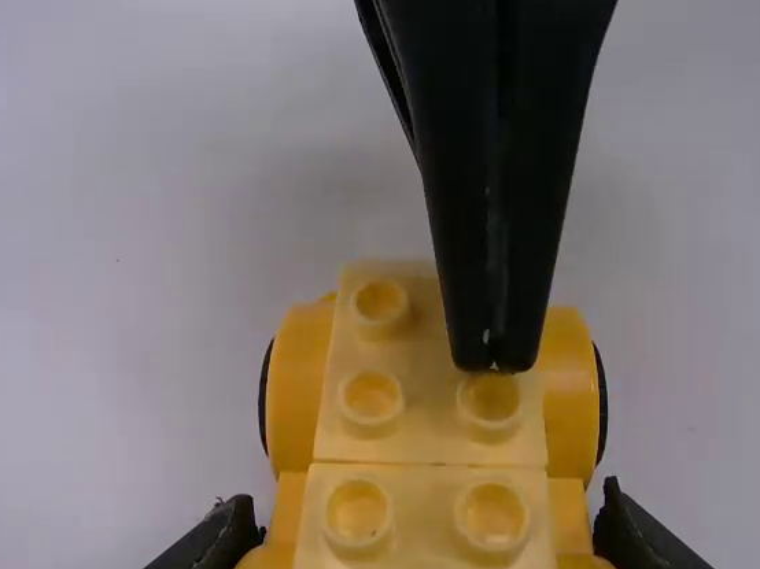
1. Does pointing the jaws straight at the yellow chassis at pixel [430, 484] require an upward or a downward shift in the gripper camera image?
up
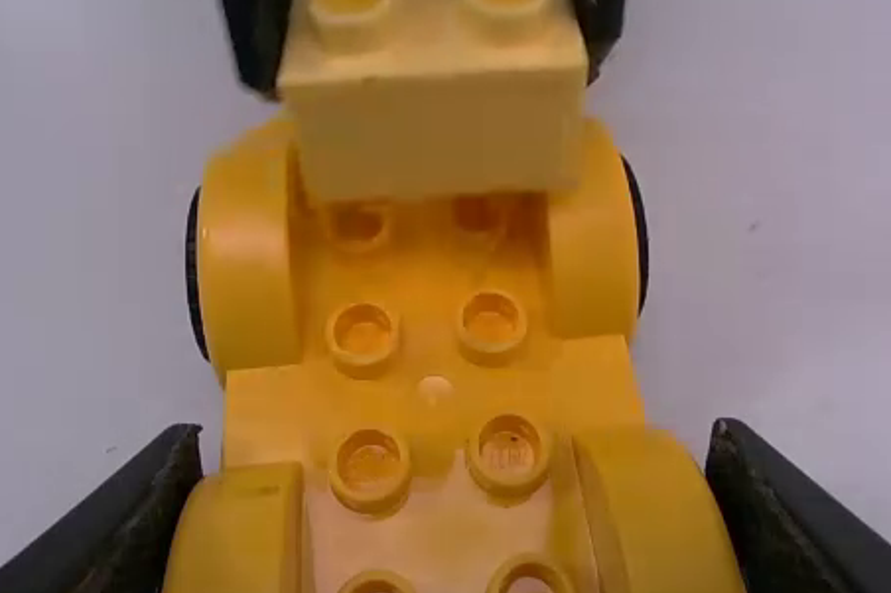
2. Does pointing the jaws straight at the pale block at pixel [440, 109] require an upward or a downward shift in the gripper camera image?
up
